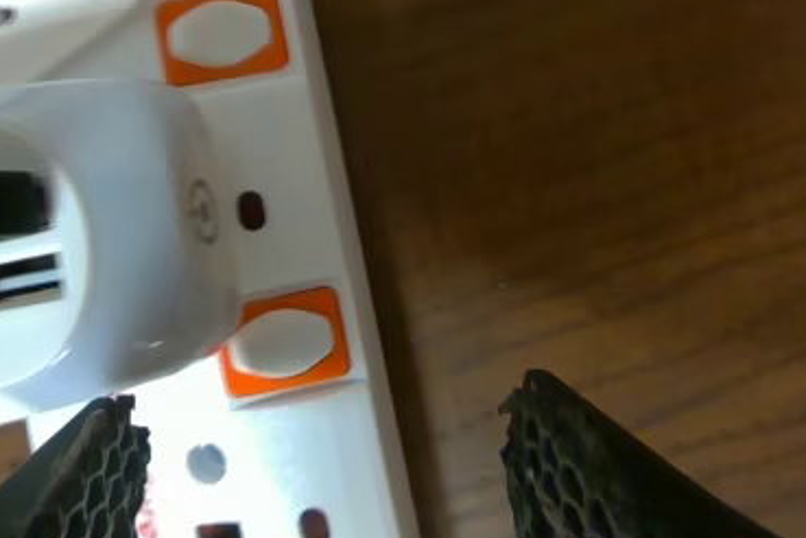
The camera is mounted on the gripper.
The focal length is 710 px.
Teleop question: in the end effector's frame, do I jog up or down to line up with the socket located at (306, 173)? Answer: Up
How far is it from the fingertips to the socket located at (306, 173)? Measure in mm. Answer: Approximately 47 millimeters
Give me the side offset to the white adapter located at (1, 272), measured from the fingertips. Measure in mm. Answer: Left 41 millimeters
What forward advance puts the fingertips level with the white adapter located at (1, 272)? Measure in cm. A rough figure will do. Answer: Approximately 1 centimeter
